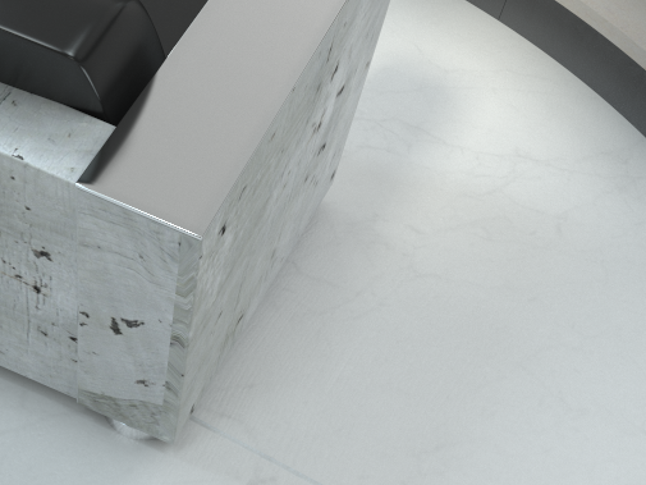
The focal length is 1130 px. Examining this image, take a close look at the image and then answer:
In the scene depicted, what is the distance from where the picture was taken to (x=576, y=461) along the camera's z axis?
182cm

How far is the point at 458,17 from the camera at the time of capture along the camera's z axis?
8.86 feet

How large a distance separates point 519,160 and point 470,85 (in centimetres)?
25

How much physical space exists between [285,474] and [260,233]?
1.20ft

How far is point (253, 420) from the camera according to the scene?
1.75 m

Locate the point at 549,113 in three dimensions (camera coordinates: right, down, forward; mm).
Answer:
(507, -289, 2499)

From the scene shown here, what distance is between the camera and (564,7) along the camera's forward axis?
2.59m

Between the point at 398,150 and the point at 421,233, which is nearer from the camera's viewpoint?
the point at 421,233

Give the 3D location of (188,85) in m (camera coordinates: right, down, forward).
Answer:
(-0.16, -0.18, 1.34)

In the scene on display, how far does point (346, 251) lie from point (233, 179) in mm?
782

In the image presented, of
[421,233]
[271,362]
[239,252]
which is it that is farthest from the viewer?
[421,233]

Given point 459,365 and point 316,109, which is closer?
point 316,109

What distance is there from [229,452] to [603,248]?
90cm

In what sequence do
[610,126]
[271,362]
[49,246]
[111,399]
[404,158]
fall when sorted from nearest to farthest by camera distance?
[49,246]
[111,399]
[271,362]
[404,158]
[610,126]

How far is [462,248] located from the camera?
2.12m

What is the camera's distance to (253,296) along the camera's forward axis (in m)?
1.77

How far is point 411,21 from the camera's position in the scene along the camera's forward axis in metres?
2.64

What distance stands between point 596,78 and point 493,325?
0.87 m

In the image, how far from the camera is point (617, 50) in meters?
2.52

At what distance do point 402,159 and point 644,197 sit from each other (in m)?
0.54

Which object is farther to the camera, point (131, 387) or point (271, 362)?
point (271, 362)

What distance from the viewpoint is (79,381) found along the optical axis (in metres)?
1.60

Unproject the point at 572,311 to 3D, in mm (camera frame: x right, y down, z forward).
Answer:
(457, 128, 2063)
